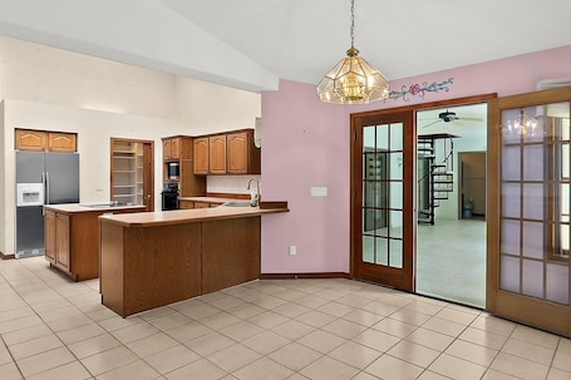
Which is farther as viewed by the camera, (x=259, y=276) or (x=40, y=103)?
(x=40, y=103)

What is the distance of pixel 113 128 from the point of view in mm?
7428

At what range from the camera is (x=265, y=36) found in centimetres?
373

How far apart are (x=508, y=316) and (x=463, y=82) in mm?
2338

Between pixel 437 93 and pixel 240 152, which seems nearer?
pixel 437 93

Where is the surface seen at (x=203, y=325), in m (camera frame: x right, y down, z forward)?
(-0.72, 1.21, 3.28)

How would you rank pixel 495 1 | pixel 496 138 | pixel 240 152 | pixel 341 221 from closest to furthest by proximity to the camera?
pixel 495 1 < pixel 496 138 < pixel 341 221 < pixel 240 152

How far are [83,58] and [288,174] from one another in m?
5.16

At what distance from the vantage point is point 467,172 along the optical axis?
36.9 ft

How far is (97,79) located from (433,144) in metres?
8.71

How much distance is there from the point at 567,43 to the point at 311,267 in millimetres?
3560

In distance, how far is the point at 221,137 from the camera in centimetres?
680

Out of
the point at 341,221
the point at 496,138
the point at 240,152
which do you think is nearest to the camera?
the point at 496,138

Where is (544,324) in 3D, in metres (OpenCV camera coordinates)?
(2.24, 1.16, 3.01)

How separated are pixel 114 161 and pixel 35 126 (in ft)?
5.17

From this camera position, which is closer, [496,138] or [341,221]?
[496,138]

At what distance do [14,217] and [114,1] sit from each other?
468 centimetres

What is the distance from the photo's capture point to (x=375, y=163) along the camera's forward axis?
4.41m

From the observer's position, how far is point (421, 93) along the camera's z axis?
3.94m

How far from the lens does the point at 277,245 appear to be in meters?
4.72

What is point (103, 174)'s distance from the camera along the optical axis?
24.0 feet

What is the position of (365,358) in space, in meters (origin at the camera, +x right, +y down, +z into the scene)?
(0.60, 1.23, 2.63)

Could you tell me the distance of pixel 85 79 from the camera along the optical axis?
7185mm
